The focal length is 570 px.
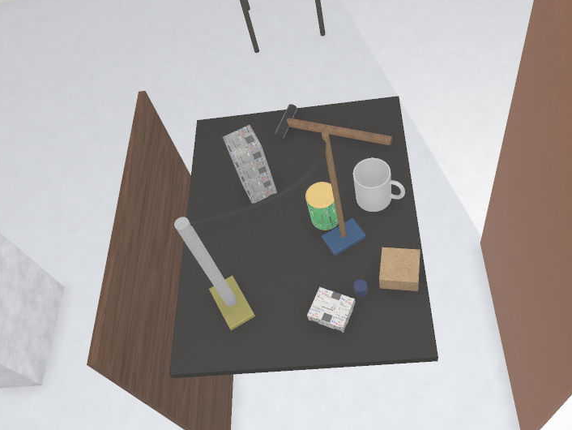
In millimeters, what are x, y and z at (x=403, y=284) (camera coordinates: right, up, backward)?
(261, -153, -1261)

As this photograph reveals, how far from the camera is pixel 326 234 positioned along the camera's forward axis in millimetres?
1382

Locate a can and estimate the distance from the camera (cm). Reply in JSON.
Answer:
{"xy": [322, 205], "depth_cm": 131.5}

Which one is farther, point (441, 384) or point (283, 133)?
point (441, 384)

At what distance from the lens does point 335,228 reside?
138.7 cm

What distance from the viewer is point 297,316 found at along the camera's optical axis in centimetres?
129.9

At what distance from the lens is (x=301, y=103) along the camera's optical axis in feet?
9.58

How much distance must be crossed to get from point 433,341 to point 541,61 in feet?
2.31

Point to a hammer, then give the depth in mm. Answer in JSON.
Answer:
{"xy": [320, 127], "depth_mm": 1552}

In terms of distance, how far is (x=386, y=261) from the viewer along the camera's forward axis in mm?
1280

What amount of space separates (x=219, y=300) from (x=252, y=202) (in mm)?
279

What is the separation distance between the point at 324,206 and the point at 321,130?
0.32m

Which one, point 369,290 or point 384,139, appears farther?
point 384,139

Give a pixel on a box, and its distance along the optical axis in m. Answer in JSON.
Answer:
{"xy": [399, 268], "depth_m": 1.265}

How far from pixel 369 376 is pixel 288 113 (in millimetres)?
1077

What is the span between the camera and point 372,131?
1545mm

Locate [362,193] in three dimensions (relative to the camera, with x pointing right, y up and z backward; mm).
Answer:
(183, 51, -1357)

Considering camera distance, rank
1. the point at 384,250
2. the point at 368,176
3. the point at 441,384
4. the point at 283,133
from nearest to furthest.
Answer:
the point at 384,250 → the point at 368,176 → the point at 283,133 → the point at 441,384

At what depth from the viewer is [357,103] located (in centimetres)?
160.7

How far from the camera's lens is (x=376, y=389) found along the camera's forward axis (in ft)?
6.89
